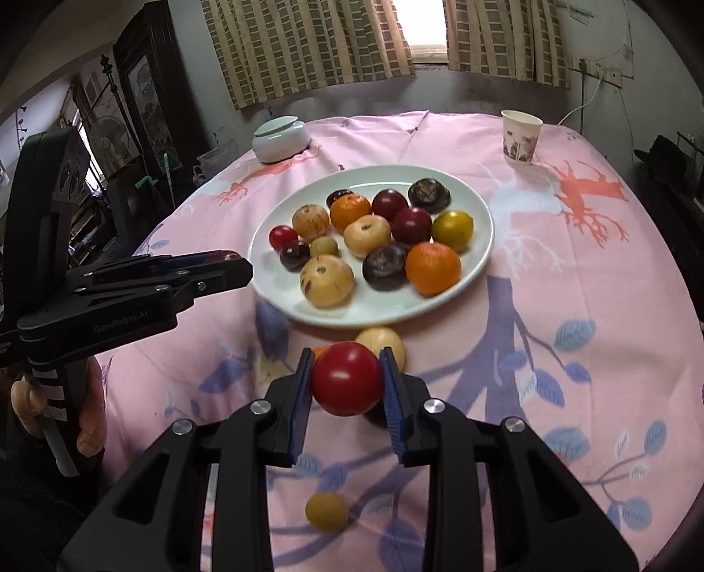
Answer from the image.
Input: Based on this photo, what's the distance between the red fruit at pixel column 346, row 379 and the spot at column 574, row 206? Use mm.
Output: 356 mm.
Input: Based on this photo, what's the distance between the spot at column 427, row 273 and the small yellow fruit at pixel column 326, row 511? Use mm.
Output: 179 mm.
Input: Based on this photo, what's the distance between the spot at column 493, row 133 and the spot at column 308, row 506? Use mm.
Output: 644 mm.
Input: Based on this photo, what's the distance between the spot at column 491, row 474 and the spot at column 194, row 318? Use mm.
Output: 309 mm.
